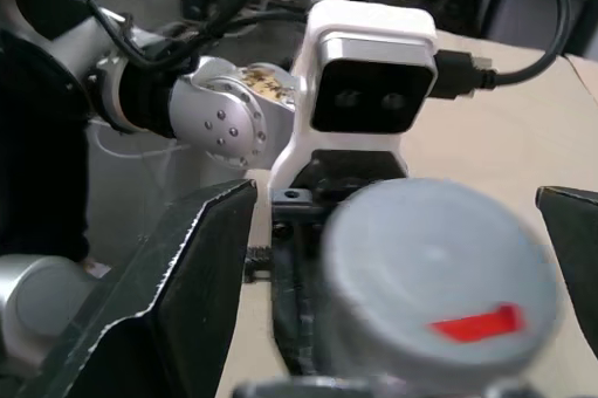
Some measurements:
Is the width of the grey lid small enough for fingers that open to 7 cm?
yes
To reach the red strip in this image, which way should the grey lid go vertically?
down
